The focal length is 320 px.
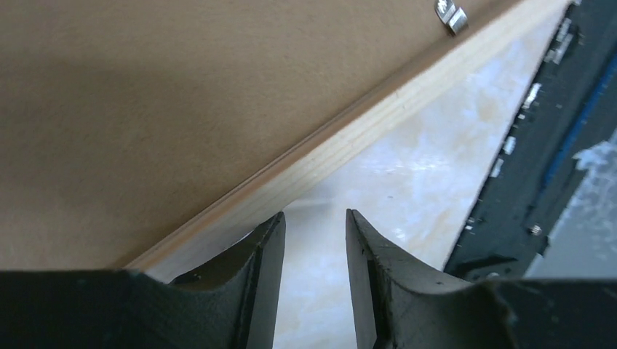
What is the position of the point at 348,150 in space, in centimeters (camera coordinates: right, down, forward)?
(1.5, -1.1, 13.8)

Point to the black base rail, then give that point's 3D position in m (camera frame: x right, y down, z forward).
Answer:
(510, 145), at (0.127, -0.019, 0.202)

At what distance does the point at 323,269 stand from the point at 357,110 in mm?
98

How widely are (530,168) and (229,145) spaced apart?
0.699ft

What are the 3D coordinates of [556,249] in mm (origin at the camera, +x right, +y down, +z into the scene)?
(234, 73, 300)

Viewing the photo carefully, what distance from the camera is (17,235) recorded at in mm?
102

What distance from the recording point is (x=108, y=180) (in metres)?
0.11

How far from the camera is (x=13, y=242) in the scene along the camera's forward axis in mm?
103

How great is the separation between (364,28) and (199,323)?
11.1cm

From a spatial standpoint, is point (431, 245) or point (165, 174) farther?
point (431, 245)

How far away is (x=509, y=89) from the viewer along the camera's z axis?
0.18m

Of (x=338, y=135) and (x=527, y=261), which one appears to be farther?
(x=527, y=261)

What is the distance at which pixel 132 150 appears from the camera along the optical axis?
0.10m

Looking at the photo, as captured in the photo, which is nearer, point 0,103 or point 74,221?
point 0,103

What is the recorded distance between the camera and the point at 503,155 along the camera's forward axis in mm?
205

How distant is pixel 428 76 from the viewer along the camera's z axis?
13.5 cm

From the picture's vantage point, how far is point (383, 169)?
0.546 feet

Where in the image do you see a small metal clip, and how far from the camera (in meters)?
(451, 14), 0.131 meters

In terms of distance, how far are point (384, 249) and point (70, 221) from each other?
0.347 feet
